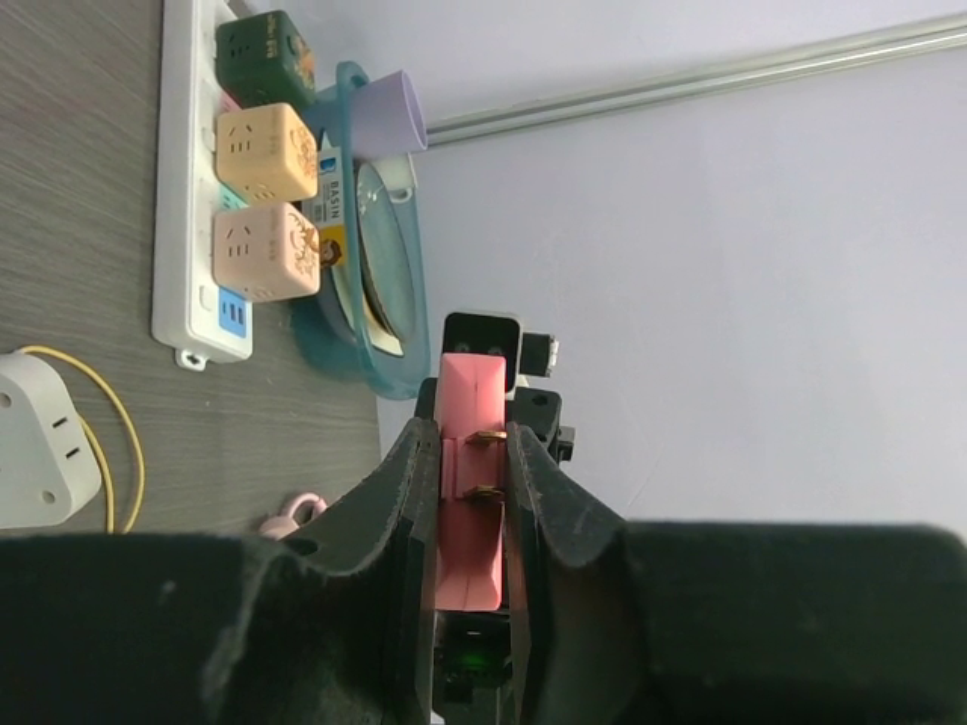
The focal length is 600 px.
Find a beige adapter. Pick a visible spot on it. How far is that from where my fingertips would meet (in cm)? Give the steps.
Where the fingertips would meet: pixel (471, 438), depth: about 14.9 cm
Beige adapter: pixel (266, 245), depth: about 41.2 cm
Forward = object depth - fingertip depth = 41.2 - 14.9 = 26.3 cm
Right of the fingertips: about -14.9 cm
Down from the fingertips: about -10.2 cm
Distance = sqrt(forward^2 + right^2 + down^2) = sqrt(26.3^2 + (-14.9)^2 + (-10.2)^2) = 31.9 cm
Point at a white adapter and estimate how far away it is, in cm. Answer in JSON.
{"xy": [49, 464], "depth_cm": 21.2}
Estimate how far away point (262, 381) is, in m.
0.523
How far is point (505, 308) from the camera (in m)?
0.848
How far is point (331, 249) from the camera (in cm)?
57.5
